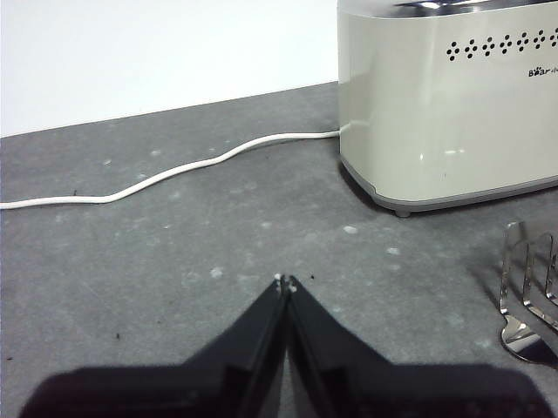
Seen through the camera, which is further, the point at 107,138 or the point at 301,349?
the point at 107,138

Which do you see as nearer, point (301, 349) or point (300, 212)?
point (301, 349)

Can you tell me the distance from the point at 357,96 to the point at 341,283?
16.5 cm

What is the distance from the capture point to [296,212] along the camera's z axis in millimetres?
393

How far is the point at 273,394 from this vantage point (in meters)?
0.107

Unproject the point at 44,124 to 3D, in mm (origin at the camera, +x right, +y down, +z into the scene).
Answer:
(-421, -148, 694)

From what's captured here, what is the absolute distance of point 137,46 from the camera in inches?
26.51

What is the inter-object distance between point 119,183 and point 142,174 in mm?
30

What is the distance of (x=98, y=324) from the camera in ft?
0.960

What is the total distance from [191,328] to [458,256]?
211 mm

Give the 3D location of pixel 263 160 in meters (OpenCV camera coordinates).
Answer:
(-0.028, -0.062, 0.503)

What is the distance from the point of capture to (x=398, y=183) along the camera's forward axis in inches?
13.41

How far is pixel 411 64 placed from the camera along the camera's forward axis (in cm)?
28.6

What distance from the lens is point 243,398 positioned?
0.069 meters

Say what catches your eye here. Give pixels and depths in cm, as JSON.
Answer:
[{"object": "toaster", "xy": [444, 95], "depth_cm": 29.4}]

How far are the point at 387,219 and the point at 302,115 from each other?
31.8 cm

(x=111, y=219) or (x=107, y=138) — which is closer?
(x=111, y=219)

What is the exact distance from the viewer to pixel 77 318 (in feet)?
0.984
